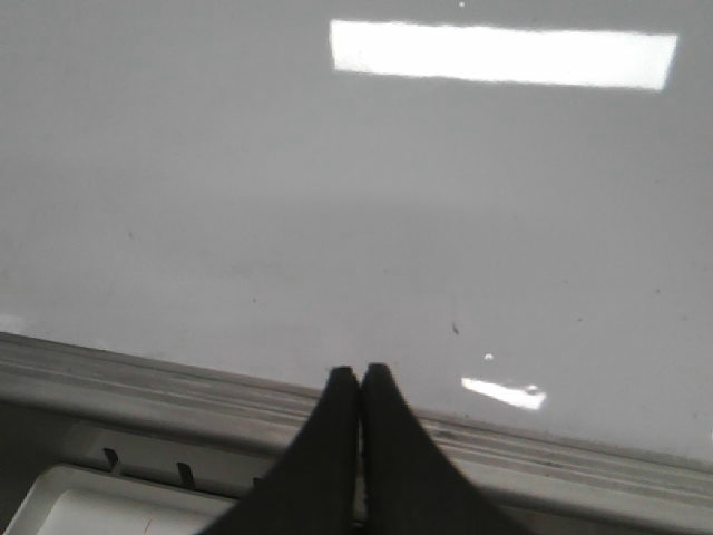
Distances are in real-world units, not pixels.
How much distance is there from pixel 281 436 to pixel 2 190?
0.124 m

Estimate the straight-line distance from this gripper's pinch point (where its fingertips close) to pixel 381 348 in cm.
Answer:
5.2

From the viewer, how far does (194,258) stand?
0.580 feet

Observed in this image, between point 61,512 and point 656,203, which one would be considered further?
point 61,512

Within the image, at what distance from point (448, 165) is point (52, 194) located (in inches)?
5.14

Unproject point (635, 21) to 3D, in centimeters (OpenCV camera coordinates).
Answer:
(8.6, -7.3, 17.2)

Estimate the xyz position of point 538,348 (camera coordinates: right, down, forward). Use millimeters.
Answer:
(54, 28, 167)

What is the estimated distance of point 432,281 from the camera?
0.172m

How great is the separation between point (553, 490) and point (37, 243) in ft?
0.587

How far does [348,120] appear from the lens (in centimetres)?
17.7

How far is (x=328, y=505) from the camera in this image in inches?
2.68

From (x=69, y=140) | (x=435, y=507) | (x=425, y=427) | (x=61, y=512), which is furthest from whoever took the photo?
(x=61, y=512)

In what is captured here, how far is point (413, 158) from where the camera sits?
17.4 centimetres

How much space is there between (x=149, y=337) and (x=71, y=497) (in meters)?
0.185

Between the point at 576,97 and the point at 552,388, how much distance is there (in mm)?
91

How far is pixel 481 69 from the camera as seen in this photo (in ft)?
0.582

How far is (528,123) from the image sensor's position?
0.172 meters

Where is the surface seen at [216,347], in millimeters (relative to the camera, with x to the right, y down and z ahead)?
(-46, 29, 173)

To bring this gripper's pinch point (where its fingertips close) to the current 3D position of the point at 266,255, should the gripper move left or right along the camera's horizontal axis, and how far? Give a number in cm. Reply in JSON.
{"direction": "left", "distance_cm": 3.1}

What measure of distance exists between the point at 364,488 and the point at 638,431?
101 mm

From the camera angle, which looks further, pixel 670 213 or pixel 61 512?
pixel 61 512

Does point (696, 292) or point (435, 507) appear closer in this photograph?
point (435, 507)

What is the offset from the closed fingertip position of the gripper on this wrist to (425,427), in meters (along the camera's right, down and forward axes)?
(0.018, 0.019, 0.045)

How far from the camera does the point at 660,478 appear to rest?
0.152 metres

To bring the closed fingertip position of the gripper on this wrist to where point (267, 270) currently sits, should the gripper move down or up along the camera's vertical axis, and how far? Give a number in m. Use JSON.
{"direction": "up", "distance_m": 0.027}

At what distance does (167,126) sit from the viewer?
182 millimetres

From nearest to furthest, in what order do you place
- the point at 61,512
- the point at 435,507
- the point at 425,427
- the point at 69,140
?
the point at 435,507, the point at 425,427, the point at 69,140, the point at 61,512
